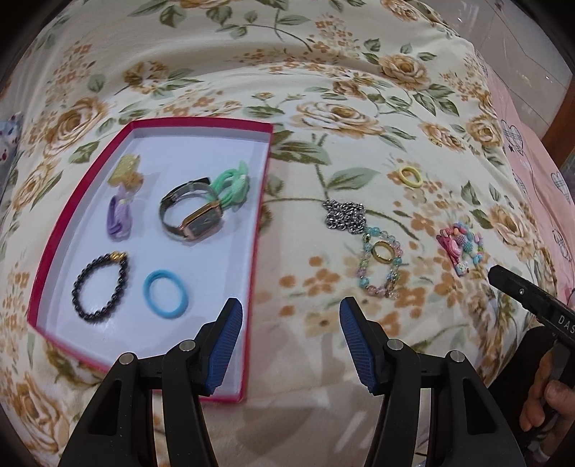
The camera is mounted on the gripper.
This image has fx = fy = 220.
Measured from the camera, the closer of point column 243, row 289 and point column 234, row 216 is point column 243, row 289.
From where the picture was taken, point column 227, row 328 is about 3.7 inches away.
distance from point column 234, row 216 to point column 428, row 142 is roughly 15.4 inches
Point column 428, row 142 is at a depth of 13.3 inches.
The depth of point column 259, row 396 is 5.1 inches.
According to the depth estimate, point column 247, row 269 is 7.0 inches from the camera.
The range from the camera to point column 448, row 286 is 6.9 inches.
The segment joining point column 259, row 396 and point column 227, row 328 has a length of 3.0 inches.
